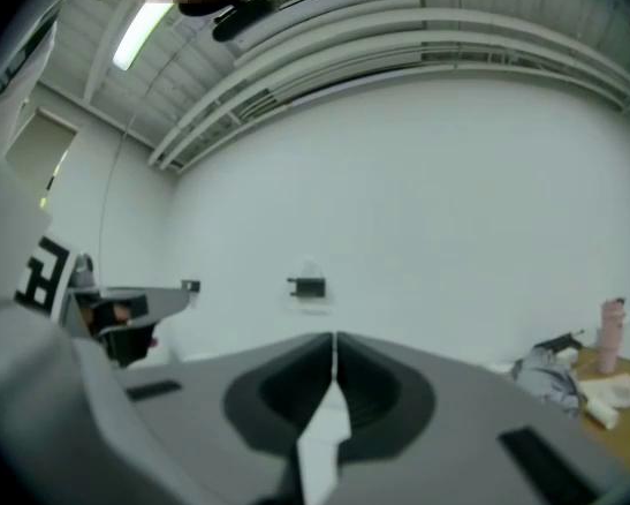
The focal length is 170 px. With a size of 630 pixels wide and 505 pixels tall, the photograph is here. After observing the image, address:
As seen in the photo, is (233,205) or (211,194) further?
(211,194)

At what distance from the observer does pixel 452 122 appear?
69.2 cm

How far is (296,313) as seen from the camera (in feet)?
2.97

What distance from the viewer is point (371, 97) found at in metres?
0.97

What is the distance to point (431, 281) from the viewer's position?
64.7 centimetres

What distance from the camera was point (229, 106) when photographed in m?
1.18

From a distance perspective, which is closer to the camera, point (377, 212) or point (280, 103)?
point (377, 212)

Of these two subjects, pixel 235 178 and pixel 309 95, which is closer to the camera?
pixel 309 95

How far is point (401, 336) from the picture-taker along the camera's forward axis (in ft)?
2.17

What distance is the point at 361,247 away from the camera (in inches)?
32.18

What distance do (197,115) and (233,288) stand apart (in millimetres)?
1812

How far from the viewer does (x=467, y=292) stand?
56.8 cm

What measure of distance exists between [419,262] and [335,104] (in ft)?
4.33

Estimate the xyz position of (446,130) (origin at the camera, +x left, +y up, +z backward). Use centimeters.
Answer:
(-74.9, 71.3, -70.4)

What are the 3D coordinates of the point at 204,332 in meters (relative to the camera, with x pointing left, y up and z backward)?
(0.905, -0.646, -1.235)

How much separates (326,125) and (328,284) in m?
1.11

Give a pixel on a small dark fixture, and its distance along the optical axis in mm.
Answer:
[306, 287], 898 mm

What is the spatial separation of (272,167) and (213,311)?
117.4cm
